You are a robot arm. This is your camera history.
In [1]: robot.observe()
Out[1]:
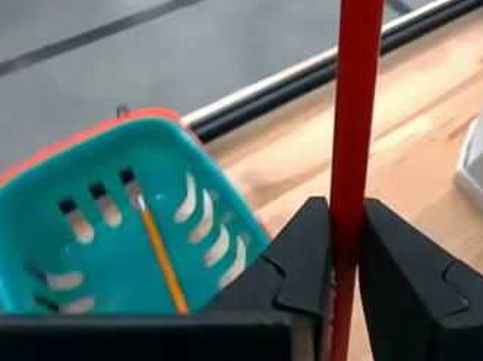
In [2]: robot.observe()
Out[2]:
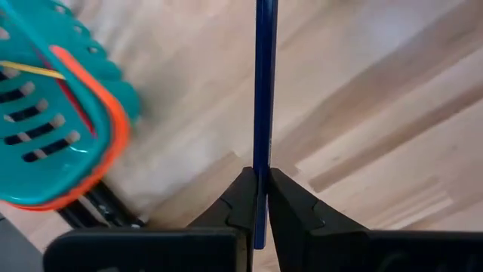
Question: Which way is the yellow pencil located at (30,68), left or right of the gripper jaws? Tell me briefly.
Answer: Confirmed: left.

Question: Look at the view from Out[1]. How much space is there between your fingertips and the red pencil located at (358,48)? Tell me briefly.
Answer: Distance is 45 millimeters.

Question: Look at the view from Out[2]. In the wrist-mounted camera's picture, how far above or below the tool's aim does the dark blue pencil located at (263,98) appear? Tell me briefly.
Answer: It's 38 millimeters up.

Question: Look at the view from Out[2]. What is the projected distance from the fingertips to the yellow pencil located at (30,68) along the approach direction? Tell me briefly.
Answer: 200 millimeters.

